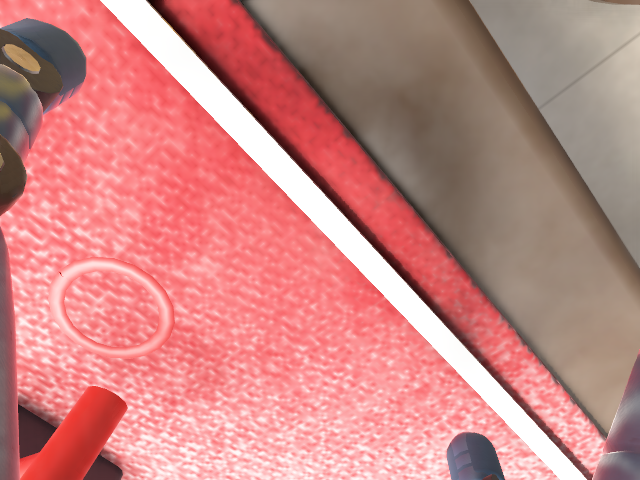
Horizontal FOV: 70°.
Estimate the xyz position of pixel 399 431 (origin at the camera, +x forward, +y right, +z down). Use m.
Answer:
(0.273, 0.048, 0.115)

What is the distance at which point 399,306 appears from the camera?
222 millimetres

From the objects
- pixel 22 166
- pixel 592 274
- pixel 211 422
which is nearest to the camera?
pixel 22 166

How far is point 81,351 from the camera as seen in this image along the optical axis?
246mm

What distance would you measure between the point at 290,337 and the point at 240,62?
0.450 ft

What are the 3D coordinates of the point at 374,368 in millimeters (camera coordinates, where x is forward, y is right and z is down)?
(250, 30, 71)

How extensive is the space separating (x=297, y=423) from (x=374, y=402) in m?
0.048

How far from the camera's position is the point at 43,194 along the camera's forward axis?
204 mm

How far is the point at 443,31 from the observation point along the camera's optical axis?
181mm

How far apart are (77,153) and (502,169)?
0.188m

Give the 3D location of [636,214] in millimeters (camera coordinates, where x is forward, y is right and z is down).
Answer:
(1021, 711, -57)

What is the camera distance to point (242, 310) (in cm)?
23.3

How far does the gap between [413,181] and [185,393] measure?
6.82 inches

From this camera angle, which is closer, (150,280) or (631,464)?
(631,464)

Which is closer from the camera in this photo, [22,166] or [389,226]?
[22,166]

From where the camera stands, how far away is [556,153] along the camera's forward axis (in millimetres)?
206

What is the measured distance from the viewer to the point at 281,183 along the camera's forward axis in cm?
19.3

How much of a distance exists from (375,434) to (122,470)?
16.3 centimetres

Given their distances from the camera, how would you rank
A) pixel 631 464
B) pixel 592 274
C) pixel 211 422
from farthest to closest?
pixel 211 422, pixel 592 274, pixel 631 464

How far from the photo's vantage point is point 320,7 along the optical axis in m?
0.177

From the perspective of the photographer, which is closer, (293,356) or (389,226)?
(389,226)

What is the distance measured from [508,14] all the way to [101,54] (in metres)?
0.863

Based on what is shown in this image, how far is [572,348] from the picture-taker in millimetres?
253
